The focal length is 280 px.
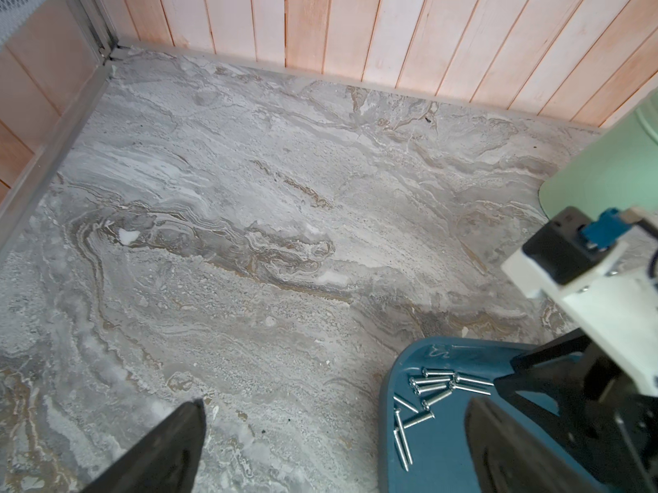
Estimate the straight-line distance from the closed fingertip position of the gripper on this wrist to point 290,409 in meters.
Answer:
0.183

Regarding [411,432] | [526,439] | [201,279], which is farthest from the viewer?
[201,279]

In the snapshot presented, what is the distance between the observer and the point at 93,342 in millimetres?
256

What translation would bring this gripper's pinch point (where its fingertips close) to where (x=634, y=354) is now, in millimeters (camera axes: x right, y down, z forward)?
(156, 0, 44)

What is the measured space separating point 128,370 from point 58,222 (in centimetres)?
17.4

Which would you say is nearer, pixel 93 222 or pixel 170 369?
pixel 170 369

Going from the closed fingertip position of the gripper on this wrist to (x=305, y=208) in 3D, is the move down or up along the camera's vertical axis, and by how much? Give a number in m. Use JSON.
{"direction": "up", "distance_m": 0.095}

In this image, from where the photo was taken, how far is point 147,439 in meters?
0.075

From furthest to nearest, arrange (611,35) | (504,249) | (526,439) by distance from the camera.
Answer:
(611,35) → (504,249) → (526,439)

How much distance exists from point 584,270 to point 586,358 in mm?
58

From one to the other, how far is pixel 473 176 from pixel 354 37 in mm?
275

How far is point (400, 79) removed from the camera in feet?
1.587

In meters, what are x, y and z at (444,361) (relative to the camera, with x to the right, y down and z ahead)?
(0.114, 0.107, 0.270)

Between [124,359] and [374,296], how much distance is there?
24.5cm

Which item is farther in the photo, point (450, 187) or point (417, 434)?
point (450, 187)

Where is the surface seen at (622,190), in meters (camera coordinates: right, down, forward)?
(0.340, -0.060, 0.312)

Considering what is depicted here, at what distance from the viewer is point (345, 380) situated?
0.266m

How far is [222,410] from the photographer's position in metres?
0.245

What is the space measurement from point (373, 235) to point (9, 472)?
0.366 meters

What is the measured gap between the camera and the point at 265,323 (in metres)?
0.280

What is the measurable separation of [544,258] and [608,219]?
0.034 meters

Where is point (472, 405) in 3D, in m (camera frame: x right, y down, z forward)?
(0.050, 0.052, 0.095)

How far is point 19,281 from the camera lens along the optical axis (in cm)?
27.1

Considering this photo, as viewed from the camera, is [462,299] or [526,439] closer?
[526,439]

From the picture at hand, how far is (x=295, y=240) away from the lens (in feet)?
1.062

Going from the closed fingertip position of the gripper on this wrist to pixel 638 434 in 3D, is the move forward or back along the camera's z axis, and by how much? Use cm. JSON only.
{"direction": "forward", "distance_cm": 3.5}

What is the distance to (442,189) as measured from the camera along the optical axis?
1.259ft
